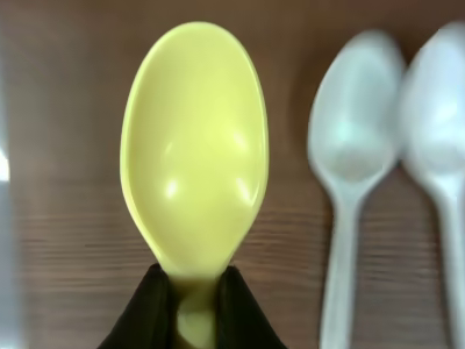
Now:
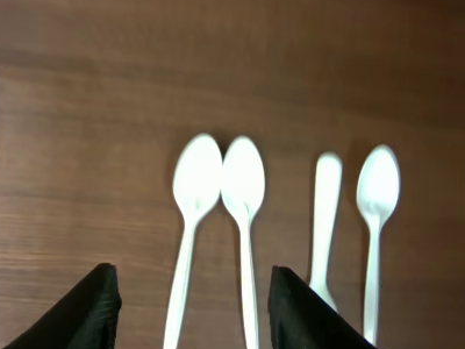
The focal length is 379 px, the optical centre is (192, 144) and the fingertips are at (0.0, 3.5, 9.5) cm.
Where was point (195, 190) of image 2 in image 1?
[351, 142]
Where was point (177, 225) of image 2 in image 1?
[321, 206]
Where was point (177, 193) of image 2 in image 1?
[317, 152]
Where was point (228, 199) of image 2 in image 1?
[420, 150]
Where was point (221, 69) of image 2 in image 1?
out of view
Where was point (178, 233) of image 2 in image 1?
[325, 220]
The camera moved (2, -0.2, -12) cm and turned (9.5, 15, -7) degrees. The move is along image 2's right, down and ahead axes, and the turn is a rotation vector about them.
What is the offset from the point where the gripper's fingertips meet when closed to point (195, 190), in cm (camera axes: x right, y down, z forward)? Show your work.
In image 1: (351, 142)
Lens distortion: small
Without the rotation = (351, 142) rotated by (-9.5, -15, 7) degrees = (241, 216)
Shift in x = 241 − 195 = 46 px
Pixels from centre = 241 − 192 = 49 px
Depth = (focal length × move right − pixels from centre × move ahead) / shift = (379 × 2 − 49 × (-12)) / 46 = (758 − (-588)) / 46 = 1346 / 46 = 29.3 cm
Right of the camera = (x − centre x) × depth / focal length = (195 − 192) × 29.3 / 379 = 0.2 cm
Down from the camera = (y − centre y) × depth / focal length = (190 − 144) × 29.3 / 379 = 3.6 cm
Offset = (right, down, depth) − fingertips = (0.2, 3.6, 29.3) − (0.0, 3.5, 9.5) = (0.2, 0.1, 19.8) cm
Is that point where the fingertips would close? no
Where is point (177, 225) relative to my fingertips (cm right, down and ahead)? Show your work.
In image 1: (321, 206)
Lens distortion: small
Without the rotation = (321, 206) rotated by (-9.5, -15, 7) degrees = (208, 278)
Shift in y = 278 − 225 = 53 px
Pixels from centre = 278 − 144 = 134 px
Depth = (focal length × move down − pixels from centre × move ahead) / shift = (379 × (-0.2) − 134 × (-12)) / 53 = (-75.8 − (-1608)) / 53 = 1532.2 / 53 = 28.9 cm
Right of the camera = (x − centre x) × depth / focal length = (177 − 192) × 28.9 / 379 = -1.1 cm
Down from the camera = (y − centre y) × depth / focal length = (225 − 144) × 28.9 / 379 = 6.2 cm
Offset = (right, down, depth) − fingertips = (-1.1, 6.2, 28.9) − (0.0, 3.5, 9.5) = (-1.1, 2.7, 19.4) cm
Is that point where the fingertips would close? no
